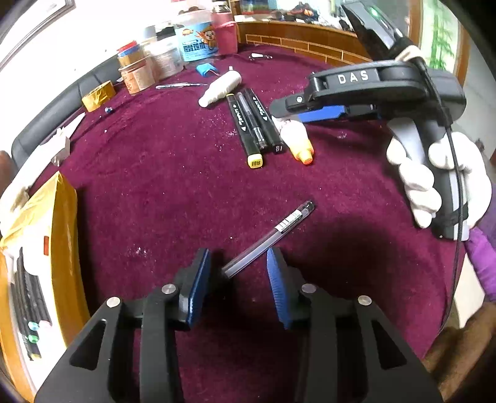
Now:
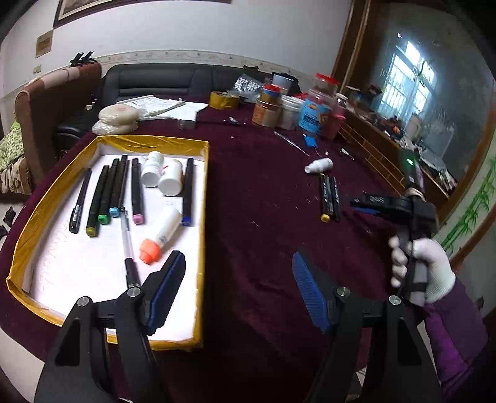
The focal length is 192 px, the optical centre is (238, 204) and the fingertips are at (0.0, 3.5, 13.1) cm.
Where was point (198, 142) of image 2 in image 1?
[52, 180]
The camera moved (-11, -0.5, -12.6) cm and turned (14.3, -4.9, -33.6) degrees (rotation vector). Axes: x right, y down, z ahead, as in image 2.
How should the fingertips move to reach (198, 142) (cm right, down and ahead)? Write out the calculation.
In image 1: (52, 180)
Lens distortion: too large to triangulate
Depth by eye ≈ 32.1 cm
Right of the camera ≈ -7.1 cm
Down from the camera ≈ -10.9 cm
From the fingertips = (right, down, depth) − fingertips = (-7.1, -10.9, 32.1) − (0.0, 3.5, 13.1) = (-7.1, -14.4, 19.0) cm
Between the fingers? no
